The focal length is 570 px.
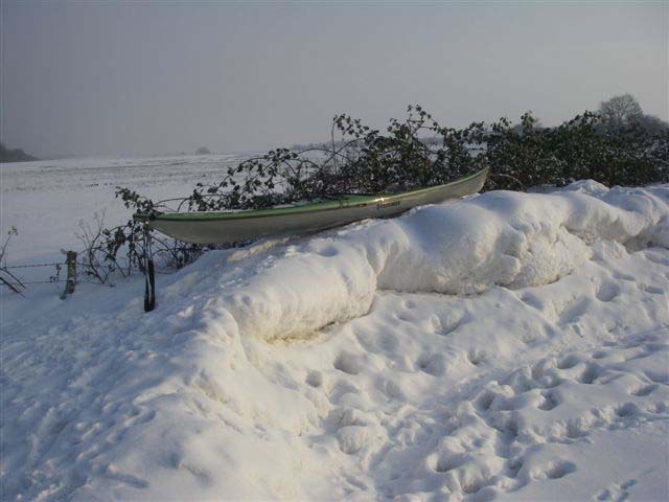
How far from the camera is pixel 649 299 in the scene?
5.33 meters

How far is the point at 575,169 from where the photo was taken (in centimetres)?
887

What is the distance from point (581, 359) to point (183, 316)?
2971 mm

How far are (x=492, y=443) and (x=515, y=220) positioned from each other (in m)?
2.65

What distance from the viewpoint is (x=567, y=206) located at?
5.91 metres

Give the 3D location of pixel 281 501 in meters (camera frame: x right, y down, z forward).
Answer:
(-0.24, 1.15, 2.61)

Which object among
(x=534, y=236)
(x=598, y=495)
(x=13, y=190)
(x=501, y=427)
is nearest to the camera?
(x=598, y=495)

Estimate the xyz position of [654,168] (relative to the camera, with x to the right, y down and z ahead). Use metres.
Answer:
(5.78, -1.48, 10.22)

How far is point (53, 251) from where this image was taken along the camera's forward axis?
347 inches

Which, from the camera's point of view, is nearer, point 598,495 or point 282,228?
point 598,495

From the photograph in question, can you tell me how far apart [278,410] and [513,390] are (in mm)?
1677

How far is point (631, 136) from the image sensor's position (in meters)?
10.7

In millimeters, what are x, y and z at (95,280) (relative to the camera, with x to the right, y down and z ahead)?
(-2897, 361, 6871)

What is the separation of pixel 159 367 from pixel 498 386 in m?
2.28

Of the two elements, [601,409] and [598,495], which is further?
[601,409]

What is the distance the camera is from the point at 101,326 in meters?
4.65

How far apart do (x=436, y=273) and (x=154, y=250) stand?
421 cm

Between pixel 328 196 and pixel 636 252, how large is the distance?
3.37m

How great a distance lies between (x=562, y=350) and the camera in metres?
4.57

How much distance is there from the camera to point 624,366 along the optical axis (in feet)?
13.4

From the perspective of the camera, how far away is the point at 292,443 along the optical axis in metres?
3.15

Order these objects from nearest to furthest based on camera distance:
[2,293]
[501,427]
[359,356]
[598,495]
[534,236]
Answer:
[598,495], [501,427], [359,356], [534,236], [2,293]

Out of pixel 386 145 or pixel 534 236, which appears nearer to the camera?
pixel 534 236
